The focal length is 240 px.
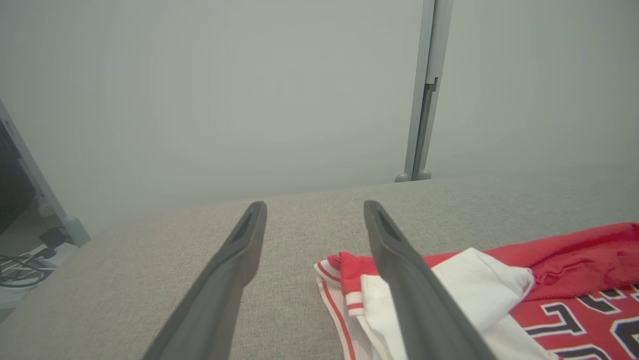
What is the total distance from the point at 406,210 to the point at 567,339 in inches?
7.88

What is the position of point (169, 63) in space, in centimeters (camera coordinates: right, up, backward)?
(-33.6, 28.3, -53.4)

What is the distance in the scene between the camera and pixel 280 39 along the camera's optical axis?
54.9cm

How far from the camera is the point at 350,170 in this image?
0.72 meters

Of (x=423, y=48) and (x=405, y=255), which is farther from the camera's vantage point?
(x=423, y=48)

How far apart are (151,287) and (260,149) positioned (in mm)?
455

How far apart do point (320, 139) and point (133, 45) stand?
46.8 centimetres

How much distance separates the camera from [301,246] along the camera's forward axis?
287 mm

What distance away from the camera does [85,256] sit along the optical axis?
1.053ft

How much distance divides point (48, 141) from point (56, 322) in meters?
0.57

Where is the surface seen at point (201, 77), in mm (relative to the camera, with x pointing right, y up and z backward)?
(-274, 259, -557)

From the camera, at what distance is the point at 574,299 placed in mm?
198

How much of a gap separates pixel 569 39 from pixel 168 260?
1.05 metres

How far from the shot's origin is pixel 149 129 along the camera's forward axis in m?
0.59

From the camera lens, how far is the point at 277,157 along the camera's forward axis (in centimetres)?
67.1

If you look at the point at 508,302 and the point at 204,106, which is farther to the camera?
the point at 204,106

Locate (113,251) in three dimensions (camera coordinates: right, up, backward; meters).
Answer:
(-0.281, -0.084, -0.321)

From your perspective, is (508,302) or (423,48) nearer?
(508,302)

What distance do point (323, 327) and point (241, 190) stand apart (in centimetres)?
55.9

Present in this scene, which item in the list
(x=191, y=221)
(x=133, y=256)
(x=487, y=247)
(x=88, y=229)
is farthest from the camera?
(x=88, y=229)

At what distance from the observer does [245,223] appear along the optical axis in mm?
88

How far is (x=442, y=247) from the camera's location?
0.888ft

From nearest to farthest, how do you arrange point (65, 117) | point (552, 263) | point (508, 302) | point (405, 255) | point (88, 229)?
point (405, 255) < point (508, 302) < point (552, 263) < point (65, 117) < point (88, 229)
